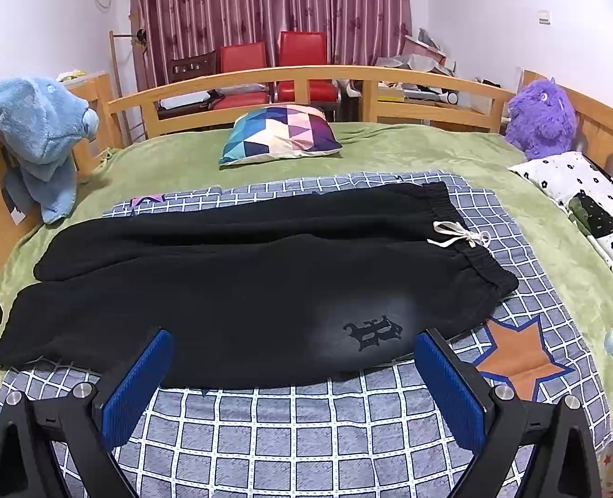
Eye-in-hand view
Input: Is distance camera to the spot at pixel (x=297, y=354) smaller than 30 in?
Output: Yep
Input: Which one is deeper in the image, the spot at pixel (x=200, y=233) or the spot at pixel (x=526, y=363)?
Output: The spot at pixel (x=200, y=233)
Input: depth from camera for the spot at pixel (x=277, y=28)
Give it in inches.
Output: 70 in
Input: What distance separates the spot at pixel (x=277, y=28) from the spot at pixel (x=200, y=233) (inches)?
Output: 85 in
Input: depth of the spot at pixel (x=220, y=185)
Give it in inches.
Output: 29 in
